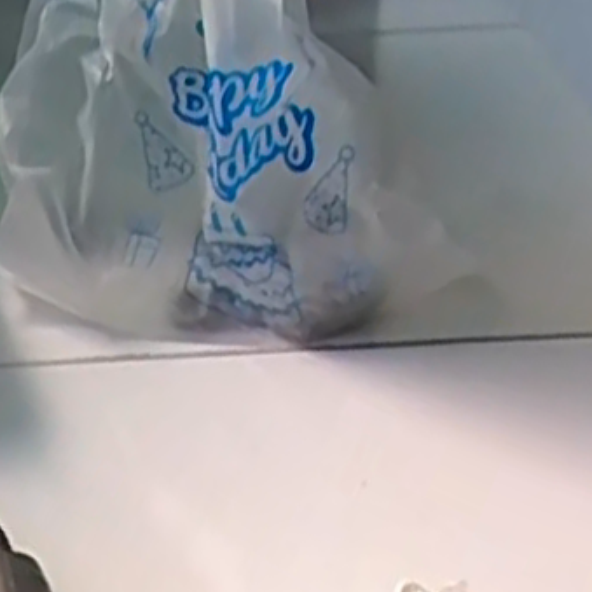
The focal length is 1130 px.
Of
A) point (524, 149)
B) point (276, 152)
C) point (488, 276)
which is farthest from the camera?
point (524, 149)

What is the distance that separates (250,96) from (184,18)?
0.054m

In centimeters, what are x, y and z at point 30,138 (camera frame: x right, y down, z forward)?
(-11.8, -7.0, 49.4)

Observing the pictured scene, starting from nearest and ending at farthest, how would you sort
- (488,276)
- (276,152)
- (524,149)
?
(276,152)
(488,276)
(524,149)

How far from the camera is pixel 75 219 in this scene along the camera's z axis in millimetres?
500

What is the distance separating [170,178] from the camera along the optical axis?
0.508 metres

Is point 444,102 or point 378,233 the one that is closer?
point 378,233

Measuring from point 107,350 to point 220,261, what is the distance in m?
0.065

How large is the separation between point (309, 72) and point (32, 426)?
0.624ft

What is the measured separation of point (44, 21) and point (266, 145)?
11.8 cm

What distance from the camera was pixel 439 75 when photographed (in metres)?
0.935

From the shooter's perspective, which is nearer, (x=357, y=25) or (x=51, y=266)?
(x=51, y=266)

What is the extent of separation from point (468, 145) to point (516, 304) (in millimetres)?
439

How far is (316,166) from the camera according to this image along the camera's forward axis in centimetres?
46.4

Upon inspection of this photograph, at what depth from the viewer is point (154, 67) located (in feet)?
1.575

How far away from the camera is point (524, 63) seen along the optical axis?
882 millimetres

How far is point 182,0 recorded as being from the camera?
451 mm

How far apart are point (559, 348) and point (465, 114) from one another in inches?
18.44

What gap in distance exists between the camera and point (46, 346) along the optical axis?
51.2 cm

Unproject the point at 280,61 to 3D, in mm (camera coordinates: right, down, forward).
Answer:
(-6, -87, 419)

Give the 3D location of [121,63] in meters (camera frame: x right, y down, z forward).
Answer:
(-0.076, -0.102, 0.487)

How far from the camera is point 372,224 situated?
47.1 cm
